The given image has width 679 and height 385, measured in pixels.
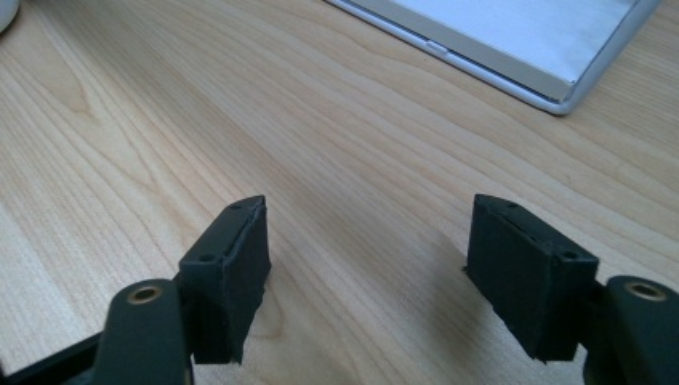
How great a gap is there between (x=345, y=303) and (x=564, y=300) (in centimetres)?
6.0

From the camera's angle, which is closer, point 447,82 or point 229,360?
point 229,360

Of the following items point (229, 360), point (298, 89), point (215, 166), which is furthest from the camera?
point (298, 89)

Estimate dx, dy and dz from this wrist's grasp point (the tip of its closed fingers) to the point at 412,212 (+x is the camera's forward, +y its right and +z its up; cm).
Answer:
(1.0, 1.7, -0.1)

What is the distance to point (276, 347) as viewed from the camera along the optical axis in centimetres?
10.0

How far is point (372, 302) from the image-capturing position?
107mm

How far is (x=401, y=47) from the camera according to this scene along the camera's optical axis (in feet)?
0.552

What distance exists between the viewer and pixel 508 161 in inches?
5.27

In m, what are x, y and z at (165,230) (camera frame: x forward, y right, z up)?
(0.119, -0.059, -0.013)

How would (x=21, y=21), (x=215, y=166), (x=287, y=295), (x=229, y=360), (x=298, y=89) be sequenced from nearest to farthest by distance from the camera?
(x=229, y=360)
(x=287, y=295)
(x=215, y=166)
(x=298, y=89)
(x=21, y=21)

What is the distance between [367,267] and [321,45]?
11.2 centimetres

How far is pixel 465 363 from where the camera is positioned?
3.85 inches

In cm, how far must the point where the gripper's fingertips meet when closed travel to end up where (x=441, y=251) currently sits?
2.8

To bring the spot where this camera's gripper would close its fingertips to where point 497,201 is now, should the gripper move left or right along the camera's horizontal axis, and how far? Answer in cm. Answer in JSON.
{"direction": "right", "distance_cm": 3.0}

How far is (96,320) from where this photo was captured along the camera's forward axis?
0.104 metres

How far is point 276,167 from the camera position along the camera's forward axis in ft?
0.434

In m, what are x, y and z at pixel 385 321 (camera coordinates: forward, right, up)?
(0.104, 0.014, -0.039)

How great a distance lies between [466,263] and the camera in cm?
11.3

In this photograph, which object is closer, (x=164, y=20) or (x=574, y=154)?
(x=574, y=154)

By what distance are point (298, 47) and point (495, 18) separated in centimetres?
9.0

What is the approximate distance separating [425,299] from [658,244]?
83mm

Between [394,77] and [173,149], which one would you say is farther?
[394,77]

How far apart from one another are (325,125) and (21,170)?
0.117m

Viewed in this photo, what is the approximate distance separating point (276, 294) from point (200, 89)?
9.9 cm

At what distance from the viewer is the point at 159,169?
5.17 inches

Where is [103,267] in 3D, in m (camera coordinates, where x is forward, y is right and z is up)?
(0.112, -0.076, -0.024)

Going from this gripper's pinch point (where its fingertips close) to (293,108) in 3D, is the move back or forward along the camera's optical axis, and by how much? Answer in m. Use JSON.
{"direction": "forward", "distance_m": 0.035}
